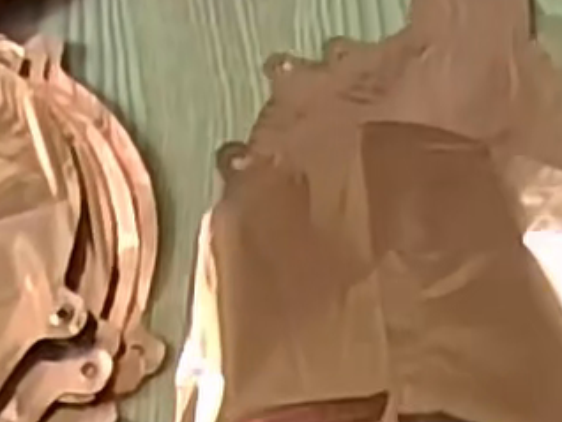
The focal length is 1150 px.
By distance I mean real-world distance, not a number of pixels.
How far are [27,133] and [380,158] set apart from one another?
0.370 ft

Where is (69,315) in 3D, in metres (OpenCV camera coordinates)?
(-0.060, 0.030, 0.341)

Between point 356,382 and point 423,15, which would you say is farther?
point 423,15

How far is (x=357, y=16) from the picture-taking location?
40.5cm

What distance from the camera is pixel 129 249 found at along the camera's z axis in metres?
0.36

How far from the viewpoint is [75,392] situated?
1.108ft

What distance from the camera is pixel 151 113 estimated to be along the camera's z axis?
15.24 inches

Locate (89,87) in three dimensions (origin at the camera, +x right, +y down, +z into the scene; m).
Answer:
(-0.064, -0.042, 0.392)

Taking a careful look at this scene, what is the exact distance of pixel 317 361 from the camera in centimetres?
33.5

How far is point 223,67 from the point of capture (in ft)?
1.30

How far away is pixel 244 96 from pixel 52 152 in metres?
0.07

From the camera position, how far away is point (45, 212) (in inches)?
14.20

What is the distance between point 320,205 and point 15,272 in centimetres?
9.2

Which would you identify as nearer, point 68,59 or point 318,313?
point 318,313

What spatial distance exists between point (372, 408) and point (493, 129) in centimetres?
10.6

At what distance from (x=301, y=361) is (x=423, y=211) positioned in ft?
0.20

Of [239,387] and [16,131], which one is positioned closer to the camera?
[239,387]

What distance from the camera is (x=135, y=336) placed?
1.136 ft

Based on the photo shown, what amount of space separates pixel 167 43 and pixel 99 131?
0.147 ft

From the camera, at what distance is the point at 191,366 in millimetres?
338

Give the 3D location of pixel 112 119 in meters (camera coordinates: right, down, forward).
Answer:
(-0.055, -0.030, 0.383)
